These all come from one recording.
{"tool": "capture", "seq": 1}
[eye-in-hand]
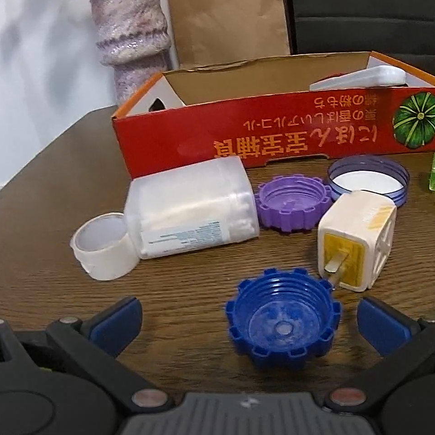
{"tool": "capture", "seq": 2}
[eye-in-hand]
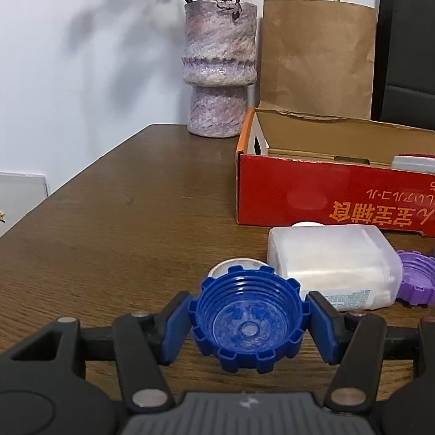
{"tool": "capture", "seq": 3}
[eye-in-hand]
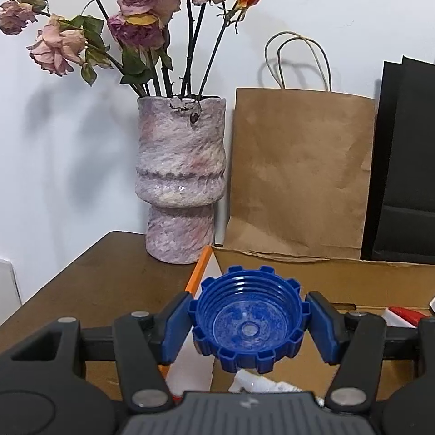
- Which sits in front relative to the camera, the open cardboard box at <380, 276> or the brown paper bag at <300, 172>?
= open cardboard box
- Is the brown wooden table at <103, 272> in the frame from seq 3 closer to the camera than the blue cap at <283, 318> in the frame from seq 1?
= Nope
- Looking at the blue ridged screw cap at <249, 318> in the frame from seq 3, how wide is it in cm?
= 4.8
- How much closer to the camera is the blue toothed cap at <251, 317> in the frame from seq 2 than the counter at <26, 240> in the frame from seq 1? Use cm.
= 11.9
